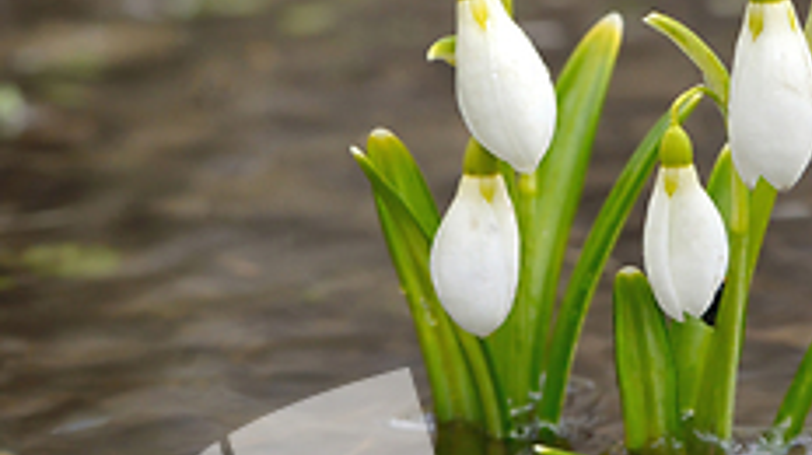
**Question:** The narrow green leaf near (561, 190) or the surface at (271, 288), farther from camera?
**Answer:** the surface at (271, 288)

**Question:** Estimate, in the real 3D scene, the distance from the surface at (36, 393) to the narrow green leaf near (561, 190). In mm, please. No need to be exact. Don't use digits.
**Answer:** one hundred six millimetres

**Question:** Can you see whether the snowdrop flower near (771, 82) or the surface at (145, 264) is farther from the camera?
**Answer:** the surface at (145, 264)

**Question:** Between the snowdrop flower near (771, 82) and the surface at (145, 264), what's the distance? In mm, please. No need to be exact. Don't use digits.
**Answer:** one hundred eighty-one millimetres

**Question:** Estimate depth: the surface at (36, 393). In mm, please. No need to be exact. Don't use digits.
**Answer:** four hundred thirty-four millimetres

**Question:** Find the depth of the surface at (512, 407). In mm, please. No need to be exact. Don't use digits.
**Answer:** four hundred thirteen millimetres

